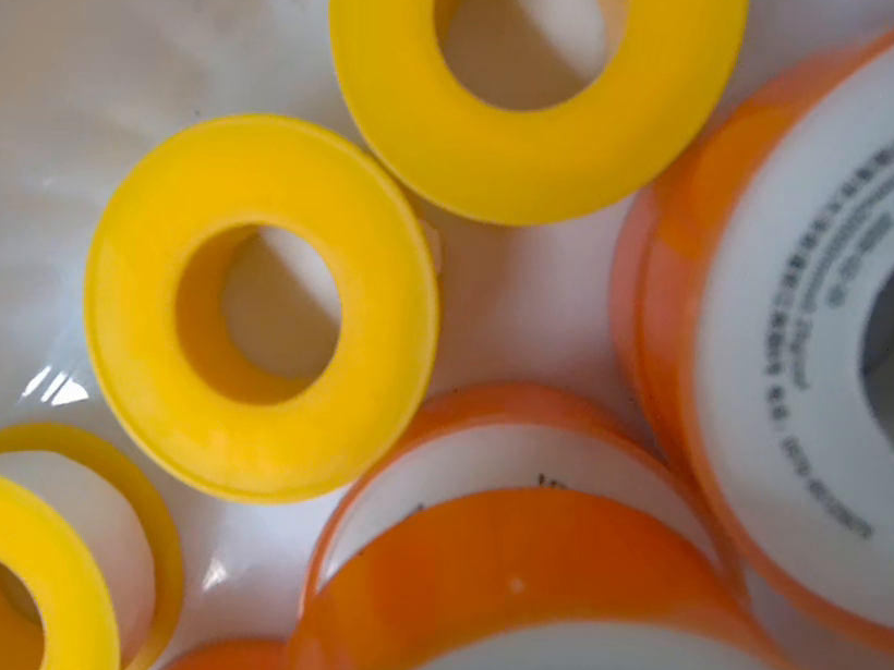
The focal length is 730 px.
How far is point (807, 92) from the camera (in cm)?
8.3
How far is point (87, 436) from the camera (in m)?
0.149
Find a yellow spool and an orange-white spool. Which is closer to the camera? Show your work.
Yellow spool: at (252, 435), depth ≈ 11.8 cm
Orange-white spool: at (529, 634), depth ≈ 7.0 cm
Comparison: 7.0 < 11.8
Answer: orange-white spool
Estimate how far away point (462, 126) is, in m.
0.107
